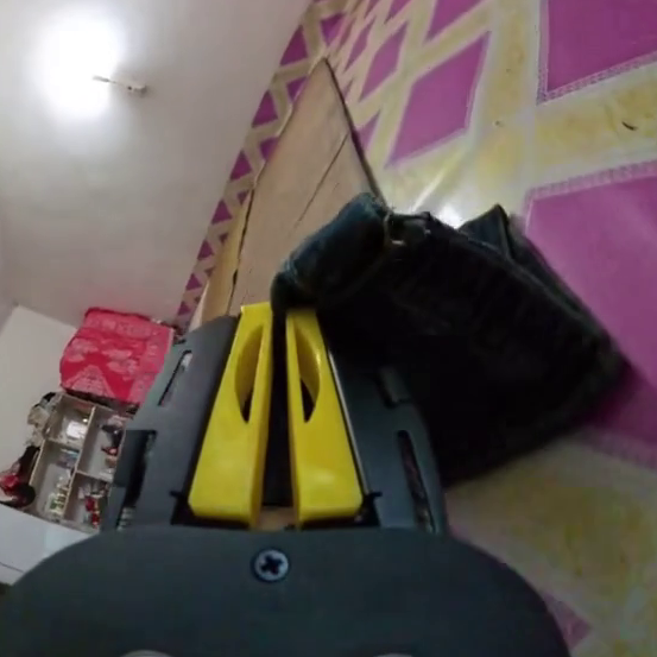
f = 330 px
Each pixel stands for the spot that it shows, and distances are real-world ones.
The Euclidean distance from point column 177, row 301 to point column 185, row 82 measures 6.6 ft.
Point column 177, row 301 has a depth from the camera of 9.8 ft.
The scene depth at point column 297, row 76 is 5.1 ft.
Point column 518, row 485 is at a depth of 0.7 ft.
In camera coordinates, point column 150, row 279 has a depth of 9.0 ft.
